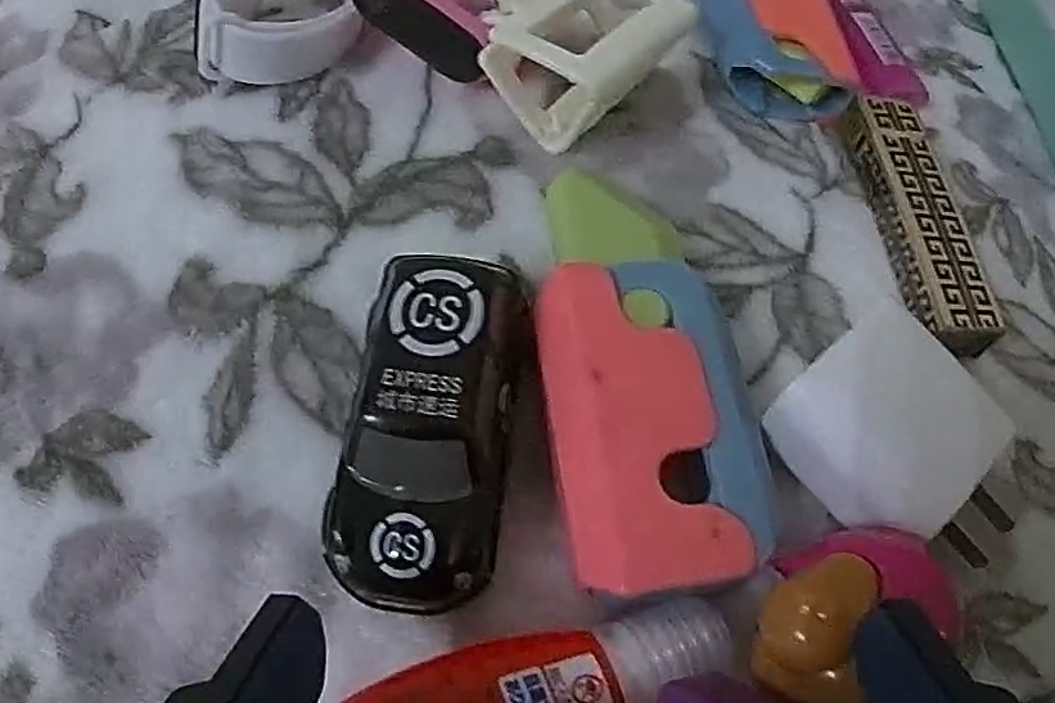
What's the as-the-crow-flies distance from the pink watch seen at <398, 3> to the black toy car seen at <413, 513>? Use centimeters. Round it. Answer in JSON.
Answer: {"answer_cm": 14}
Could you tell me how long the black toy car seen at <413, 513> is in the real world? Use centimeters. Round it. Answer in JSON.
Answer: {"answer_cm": 7}
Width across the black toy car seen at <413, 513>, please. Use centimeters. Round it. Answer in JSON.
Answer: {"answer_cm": 3}
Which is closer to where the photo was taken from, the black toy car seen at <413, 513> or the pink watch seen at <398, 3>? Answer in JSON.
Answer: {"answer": "black toy car"}
